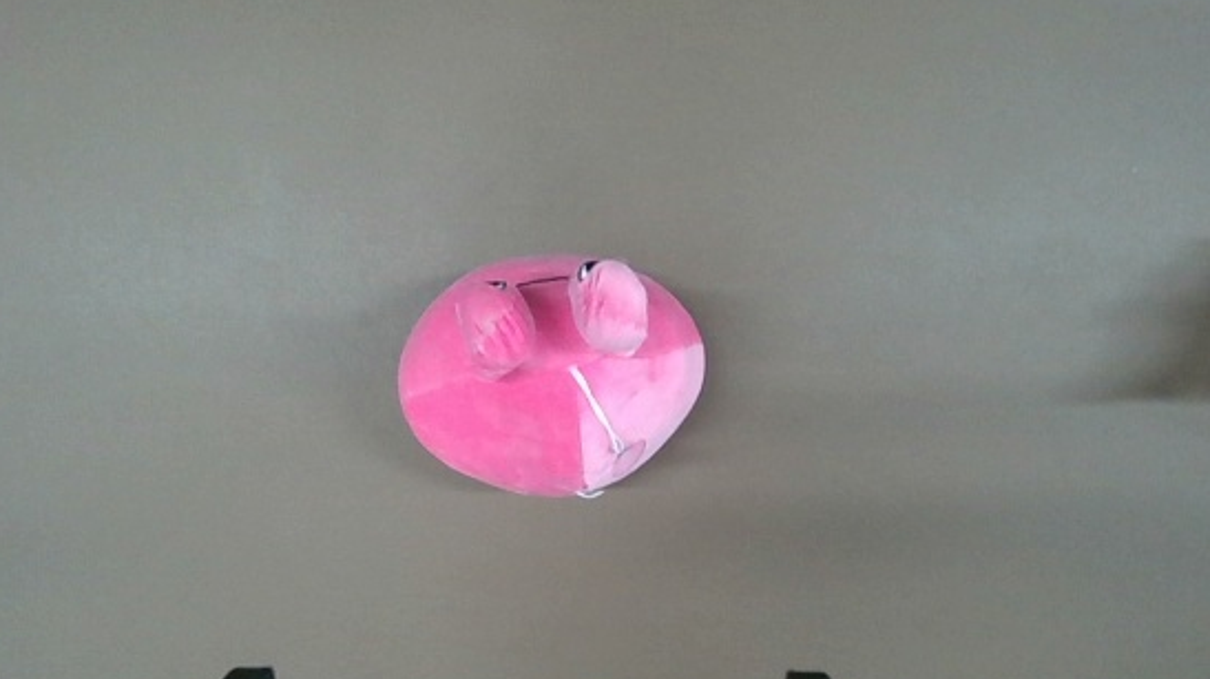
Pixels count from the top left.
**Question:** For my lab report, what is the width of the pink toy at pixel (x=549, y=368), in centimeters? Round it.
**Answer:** Close to 19 cm.

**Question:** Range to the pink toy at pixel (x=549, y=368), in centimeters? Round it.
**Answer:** I'd estimate 47 cm.

